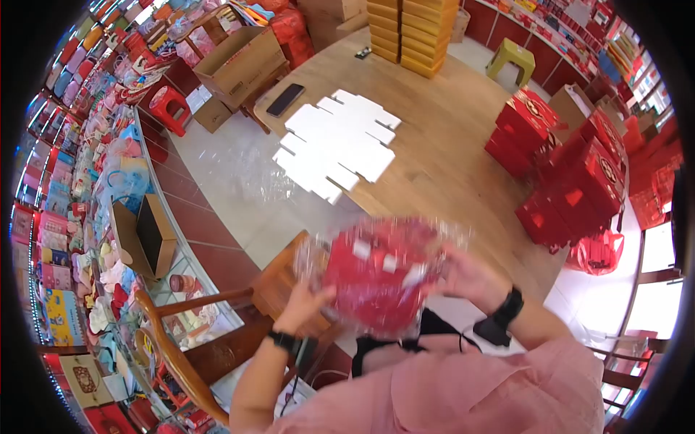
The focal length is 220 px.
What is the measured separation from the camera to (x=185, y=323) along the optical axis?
2.473ft

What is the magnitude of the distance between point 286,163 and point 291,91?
326 mm

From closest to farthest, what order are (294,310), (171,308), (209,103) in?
(294,310)
(171,308)
(209,103)

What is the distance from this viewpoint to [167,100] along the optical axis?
1347mm

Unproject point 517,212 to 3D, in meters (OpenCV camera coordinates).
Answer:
(0.521, -0.024, 0.552)

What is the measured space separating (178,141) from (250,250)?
5.123ft

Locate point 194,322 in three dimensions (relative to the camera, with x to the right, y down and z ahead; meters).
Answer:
(-0.714, 0.469, 0.754)

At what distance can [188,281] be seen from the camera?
76.3 cm

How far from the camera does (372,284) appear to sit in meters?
0.365

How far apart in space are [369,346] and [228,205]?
134.5 centimetres

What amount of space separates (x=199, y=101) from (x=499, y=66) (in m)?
2.596

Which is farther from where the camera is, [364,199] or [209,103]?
[209,103]

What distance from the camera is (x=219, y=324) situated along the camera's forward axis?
2.473 feet

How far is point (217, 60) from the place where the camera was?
853 mm

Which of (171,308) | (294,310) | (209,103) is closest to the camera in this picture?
(294,310)

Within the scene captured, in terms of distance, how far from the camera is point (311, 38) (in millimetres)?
1410

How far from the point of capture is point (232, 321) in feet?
2.303

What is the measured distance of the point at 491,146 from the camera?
573mm

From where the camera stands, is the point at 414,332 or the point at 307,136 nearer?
the point at 414,332

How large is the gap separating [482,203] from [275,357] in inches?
25.59

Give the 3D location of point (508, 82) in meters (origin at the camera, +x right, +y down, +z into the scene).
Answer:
(1.367, -1.187, 1.279)

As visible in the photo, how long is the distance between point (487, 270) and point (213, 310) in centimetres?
97.0
